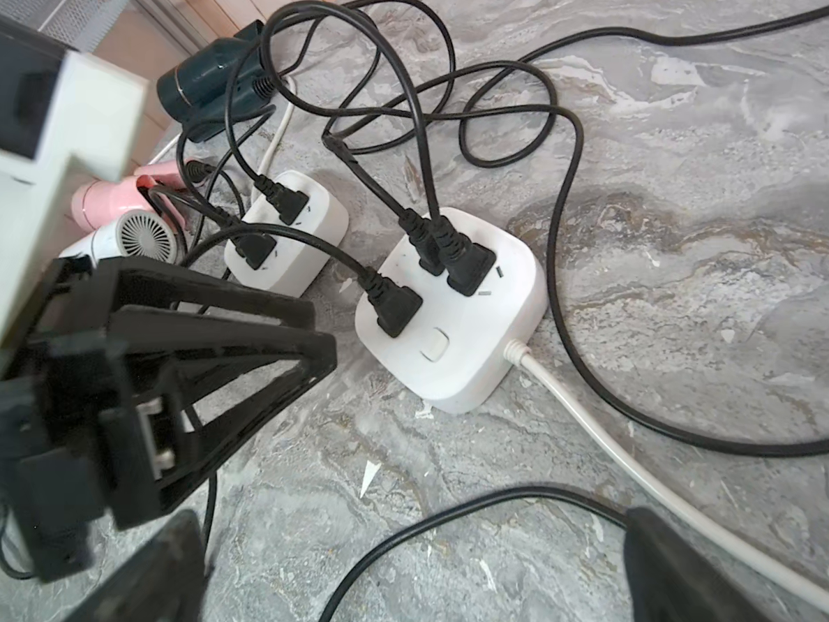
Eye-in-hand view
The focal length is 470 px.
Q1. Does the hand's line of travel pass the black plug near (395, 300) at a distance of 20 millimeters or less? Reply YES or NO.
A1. NO

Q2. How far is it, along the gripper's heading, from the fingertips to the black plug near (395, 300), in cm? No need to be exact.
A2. 17

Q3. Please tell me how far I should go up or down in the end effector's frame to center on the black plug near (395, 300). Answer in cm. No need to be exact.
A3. down by 4

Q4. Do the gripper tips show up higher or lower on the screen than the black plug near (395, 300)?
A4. lower

